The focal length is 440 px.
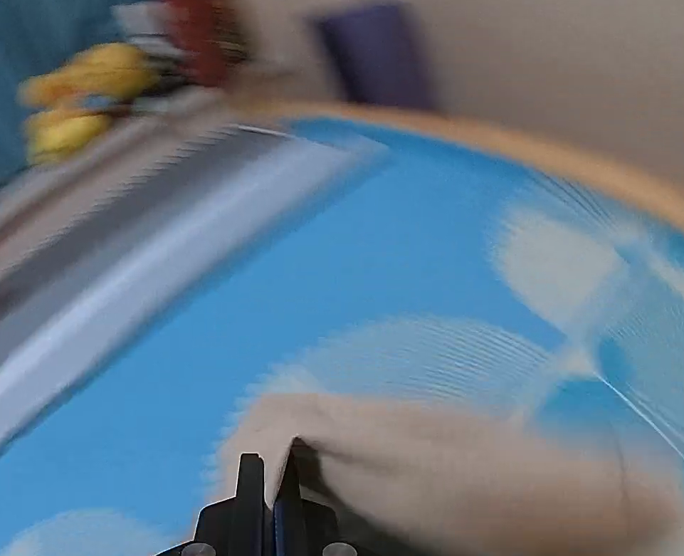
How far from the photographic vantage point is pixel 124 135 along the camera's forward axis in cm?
91.0

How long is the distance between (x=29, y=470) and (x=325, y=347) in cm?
33.2

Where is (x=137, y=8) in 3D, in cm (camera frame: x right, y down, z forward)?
(-60.9, -93.1, 114.5)

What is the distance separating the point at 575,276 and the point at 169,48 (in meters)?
1.106

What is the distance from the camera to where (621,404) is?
0.254m

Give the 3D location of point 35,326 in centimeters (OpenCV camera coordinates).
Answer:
(-47.9, 6.1, 57.1)

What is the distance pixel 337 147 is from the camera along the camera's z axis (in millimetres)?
697

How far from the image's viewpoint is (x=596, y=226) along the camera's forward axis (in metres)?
0.402

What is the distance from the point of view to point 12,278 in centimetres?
78.2

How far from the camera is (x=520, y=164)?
0.486 metres

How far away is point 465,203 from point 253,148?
0.553 meters

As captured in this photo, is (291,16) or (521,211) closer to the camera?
(521,211)

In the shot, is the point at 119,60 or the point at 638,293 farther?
the point at 119,60

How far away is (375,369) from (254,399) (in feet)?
0.336

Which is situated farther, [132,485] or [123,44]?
[123,44]

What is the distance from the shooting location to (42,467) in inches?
13.15

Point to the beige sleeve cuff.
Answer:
(440, 467)

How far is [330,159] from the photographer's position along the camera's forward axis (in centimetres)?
66.3
